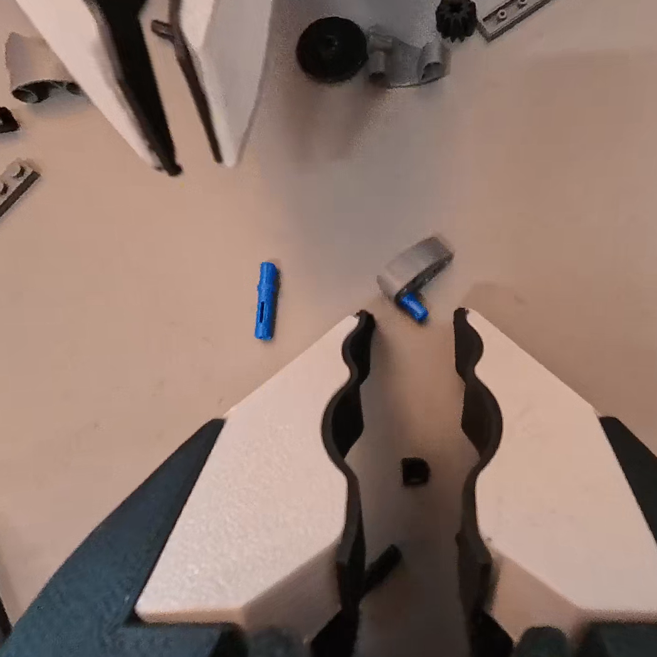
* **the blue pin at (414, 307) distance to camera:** 5.8 in.
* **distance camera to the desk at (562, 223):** 5.9 in.
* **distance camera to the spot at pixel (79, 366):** 7.0 in.
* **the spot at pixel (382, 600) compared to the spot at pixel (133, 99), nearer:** The spot at pixel (133, 99).
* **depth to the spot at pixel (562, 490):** 2.8 in.
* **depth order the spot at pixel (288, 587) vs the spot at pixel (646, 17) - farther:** The spot at pixel (646, 17).
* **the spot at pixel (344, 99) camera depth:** 7.0 in.
